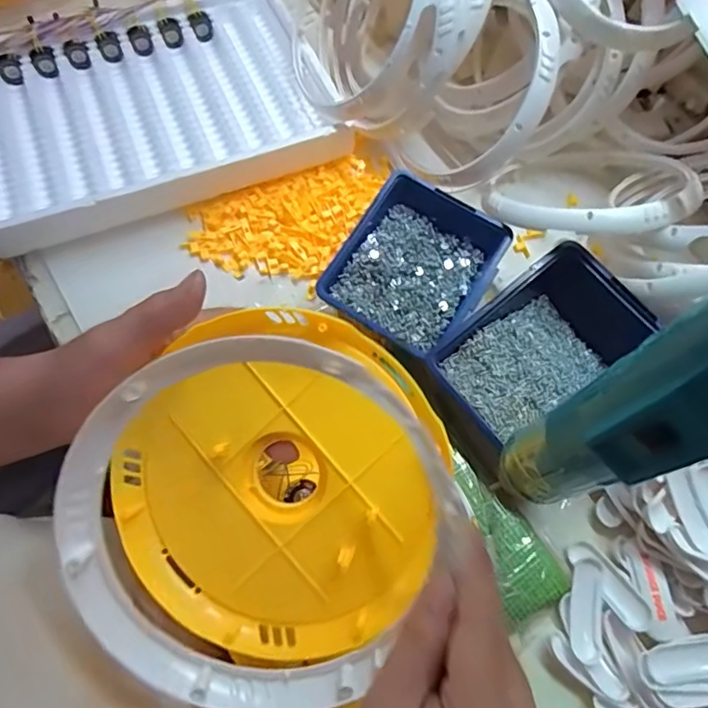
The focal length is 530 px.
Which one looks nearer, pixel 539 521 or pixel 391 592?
pixel 391 592

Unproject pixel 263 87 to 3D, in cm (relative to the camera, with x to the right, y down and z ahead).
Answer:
(-11.5, -34.0, 66.9)

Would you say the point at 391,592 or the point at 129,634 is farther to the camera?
the point at 391,592

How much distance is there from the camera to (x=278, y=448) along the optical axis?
309 millimetres

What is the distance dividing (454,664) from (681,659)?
0.839 feet

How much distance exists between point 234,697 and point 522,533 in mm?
239

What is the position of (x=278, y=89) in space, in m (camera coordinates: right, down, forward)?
(-0.096, -0.338, 0.670)

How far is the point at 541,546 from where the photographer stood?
40.8 centimetres

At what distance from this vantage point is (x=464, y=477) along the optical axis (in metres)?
0.420

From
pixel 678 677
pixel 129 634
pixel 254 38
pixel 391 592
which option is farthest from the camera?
pixel 254 38

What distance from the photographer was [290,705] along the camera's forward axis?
0.872 feet

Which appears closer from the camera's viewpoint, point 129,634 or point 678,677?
point 129,634

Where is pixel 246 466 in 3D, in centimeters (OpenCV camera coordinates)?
(-6.2, 6.5, 31.1)

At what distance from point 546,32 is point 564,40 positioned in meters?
0.033

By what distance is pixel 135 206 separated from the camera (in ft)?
1.554

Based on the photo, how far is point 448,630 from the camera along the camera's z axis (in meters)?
0.231

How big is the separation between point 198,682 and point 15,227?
0.374m

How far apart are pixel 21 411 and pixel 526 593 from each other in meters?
0.355

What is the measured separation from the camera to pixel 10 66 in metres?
0.537

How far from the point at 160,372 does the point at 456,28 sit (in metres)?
0.373

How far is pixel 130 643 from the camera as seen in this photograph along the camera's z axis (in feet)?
0.858

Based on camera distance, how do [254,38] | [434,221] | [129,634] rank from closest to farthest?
[129,634]
[434,221]
[254,38]

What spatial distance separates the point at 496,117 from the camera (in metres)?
0.503
